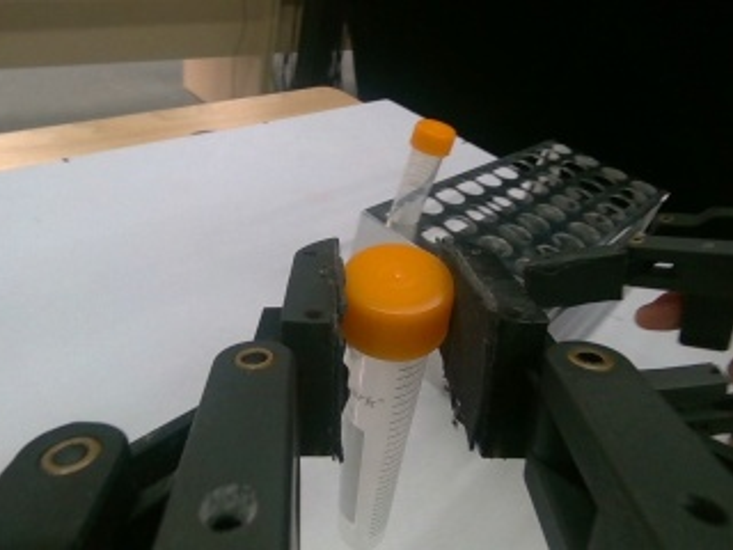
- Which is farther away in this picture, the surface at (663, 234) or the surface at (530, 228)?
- The surface at (530, 228) is further away.
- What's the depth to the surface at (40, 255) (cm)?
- Estimated at 29.5 cm.
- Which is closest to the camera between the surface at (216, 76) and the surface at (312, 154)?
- The surface at (312, 154) is nearer.
